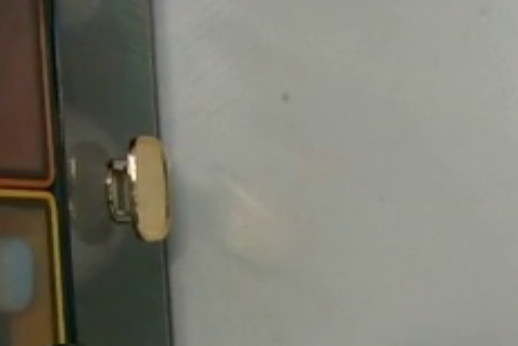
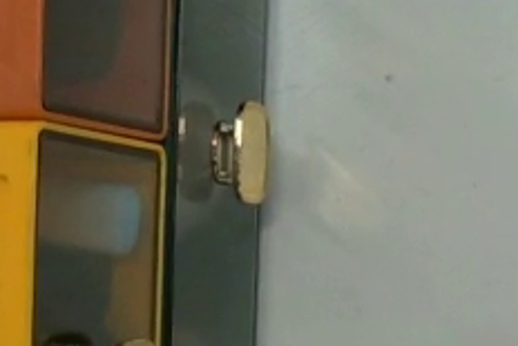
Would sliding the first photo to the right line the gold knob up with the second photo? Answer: yes
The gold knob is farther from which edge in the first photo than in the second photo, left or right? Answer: right
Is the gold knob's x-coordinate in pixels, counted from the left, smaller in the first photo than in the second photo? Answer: yes
